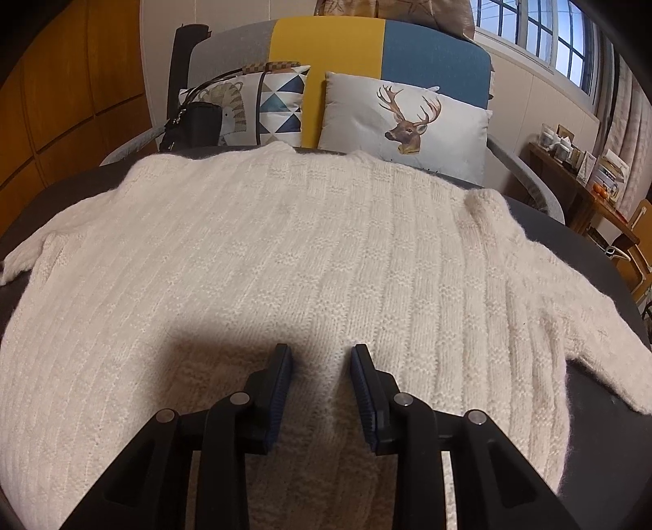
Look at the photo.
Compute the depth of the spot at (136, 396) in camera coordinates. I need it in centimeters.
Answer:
9.7cm from the camera.
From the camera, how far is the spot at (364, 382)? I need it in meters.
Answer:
Looks like 0.091m.
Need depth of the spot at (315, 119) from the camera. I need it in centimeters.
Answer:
The camera is 67.9cm from the spot at (315, 119).
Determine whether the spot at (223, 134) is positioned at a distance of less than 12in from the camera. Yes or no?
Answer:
no
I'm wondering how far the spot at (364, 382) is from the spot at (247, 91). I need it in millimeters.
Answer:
Straight line: 824mm.
